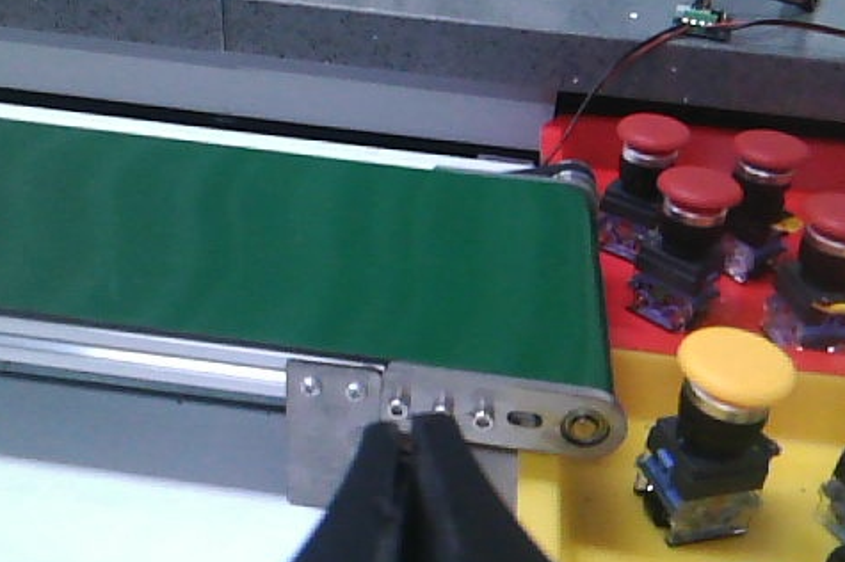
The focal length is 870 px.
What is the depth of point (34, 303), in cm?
31.5
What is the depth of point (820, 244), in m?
0.388
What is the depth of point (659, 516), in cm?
32.2
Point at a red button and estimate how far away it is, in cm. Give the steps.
Pixel: (650, 134)
Opposite edges: (617, 128), (687, 140)
Apparent size = sqrt((687 - 617)**2 + (140 - 128)**2) = 71 px
Real size ~ 3.5 cm
Distance from the camera = focal length * real size / apparent size = 870 * 3.5 / 71 = 42.9 cm
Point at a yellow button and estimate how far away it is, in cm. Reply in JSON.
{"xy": [733, 365], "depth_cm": 29.0}
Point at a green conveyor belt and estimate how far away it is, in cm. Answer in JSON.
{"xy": [54, 223], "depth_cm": 36.1}
